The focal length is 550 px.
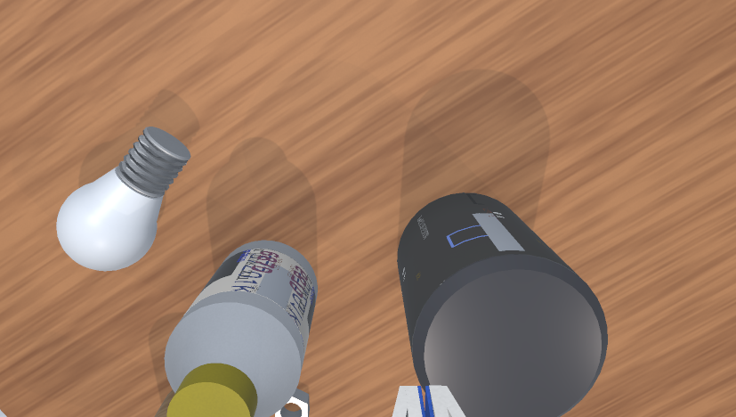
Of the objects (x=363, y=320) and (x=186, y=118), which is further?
(x=363, y=320)

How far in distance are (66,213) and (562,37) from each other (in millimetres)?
260

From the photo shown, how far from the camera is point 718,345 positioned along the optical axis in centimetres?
32.4

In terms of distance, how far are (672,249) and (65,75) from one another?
0.342 m

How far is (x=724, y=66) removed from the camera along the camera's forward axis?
0.284 meters

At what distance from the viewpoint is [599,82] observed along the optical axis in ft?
0.939

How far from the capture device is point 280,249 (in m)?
0.298

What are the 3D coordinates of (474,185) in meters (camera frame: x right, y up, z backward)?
(0.058, 0.012, -0.300)

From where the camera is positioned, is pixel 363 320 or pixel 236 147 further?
pixel 363 320

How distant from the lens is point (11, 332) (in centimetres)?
32.0

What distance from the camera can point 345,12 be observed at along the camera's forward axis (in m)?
0.277

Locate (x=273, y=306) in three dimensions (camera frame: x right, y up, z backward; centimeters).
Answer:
(-4.0, -4.2, -23.5)

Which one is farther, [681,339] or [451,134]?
[681,339]

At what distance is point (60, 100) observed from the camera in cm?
28.7

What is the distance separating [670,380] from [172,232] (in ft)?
1.006

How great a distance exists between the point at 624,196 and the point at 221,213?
8.76 inches

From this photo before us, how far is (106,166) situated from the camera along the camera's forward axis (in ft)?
0.971
